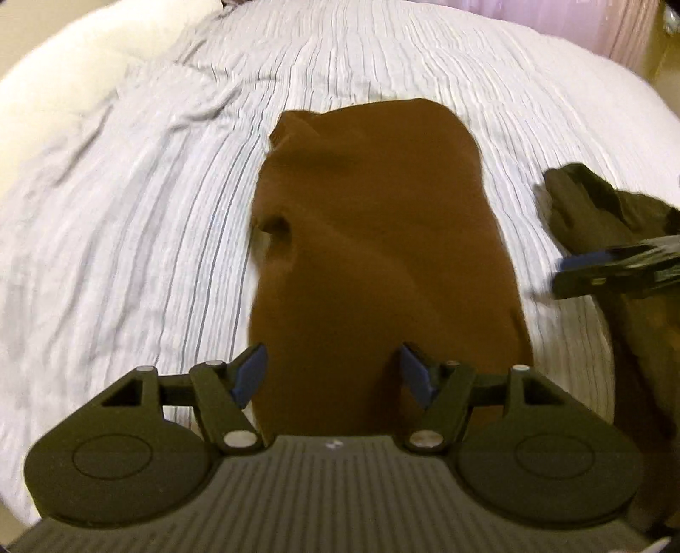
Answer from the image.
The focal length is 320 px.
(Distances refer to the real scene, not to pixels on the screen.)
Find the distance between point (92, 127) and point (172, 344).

~36.8 centimetres

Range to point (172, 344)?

I'd say 18.5 centimetres.

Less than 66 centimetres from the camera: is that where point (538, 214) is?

yep

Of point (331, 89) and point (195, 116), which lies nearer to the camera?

I'd say point (195, 116).

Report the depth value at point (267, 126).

It's roughly 32.4 centimetres from the lens.

